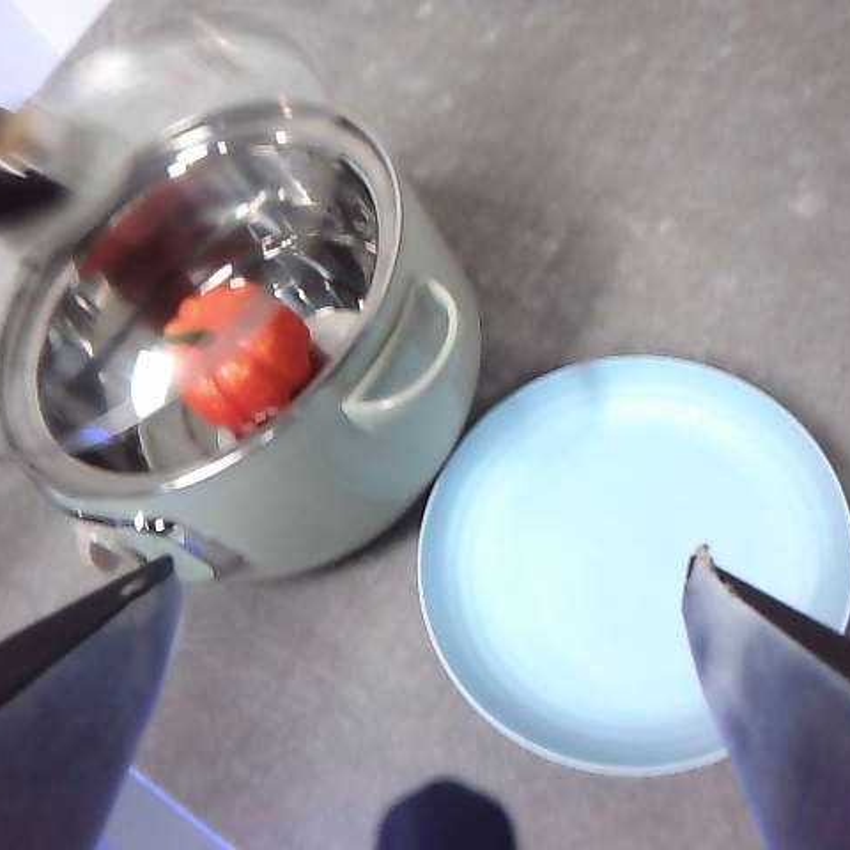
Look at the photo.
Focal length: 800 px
The sideways correction needed to align the end effector with the blue plate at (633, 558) is 9.8 cm to the right.
The lateral move that lines the hand up with the orange-red pumpkin is 9.3 cm to the left.
The left/right gap between the gripper fingers and the steamer measures 3.0 cm to the left.
The axial distance from the jaws to the blue plate is 22.5 cm.
